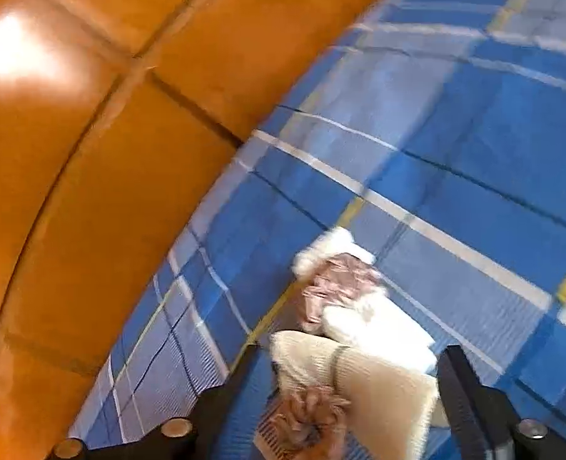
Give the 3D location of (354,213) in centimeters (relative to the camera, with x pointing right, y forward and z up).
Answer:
(5.0, 26.8, 1.2)

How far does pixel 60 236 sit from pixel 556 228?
48.8cm

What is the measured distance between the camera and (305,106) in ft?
1.292

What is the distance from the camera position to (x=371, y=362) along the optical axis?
15.6 centimetres

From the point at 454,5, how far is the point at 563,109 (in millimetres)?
200

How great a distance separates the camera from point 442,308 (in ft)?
0.614

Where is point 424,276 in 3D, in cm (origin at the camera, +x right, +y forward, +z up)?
(7.9, 20.5, -2.6)

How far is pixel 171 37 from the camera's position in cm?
38.9

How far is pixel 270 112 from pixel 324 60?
95 mm

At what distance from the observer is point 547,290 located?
0.148 metres

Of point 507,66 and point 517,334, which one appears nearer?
point 517,334

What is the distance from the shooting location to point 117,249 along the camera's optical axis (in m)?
0.458

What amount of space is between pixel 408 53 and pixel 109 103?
0.321 meters

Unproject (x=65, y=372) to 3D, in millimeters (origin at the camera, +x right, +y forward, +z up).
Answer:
(-333, 481, -200)

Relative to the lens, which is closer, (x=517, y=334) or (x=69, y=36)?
(x=517, y=334)

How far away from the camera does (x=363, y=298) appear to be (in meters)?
0.196

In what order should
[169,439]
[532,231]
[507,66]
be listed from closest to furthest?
[169,439] < [532,231] < [507,66]

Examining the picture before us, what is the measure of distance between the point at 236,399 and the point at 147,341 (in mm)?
354

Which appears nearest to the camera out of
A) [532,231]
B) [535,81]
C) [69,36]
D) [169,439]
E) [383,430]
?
[169,439]

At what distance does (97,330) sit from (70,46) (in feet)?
1.184

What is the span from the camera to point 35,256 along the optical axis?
41.1 centimetres

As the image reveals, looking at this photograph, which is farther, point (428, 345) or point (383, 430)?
point (428, 345)

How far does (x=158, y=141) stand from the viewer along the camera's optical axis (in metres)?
0.433
